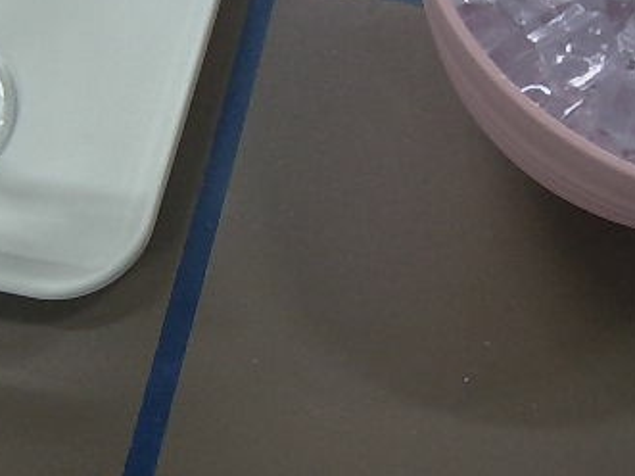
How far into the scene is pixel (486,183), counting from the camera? 33.0 cm
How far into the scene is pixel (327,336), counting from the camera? 30.9 cm
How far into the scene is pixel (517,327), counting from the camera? 31.0 cm
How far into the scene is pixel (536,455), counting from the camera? 29.5 cm
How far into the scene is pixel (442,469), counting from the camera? 29.3 cm
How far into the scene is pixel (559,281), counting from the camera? 31.6 cm
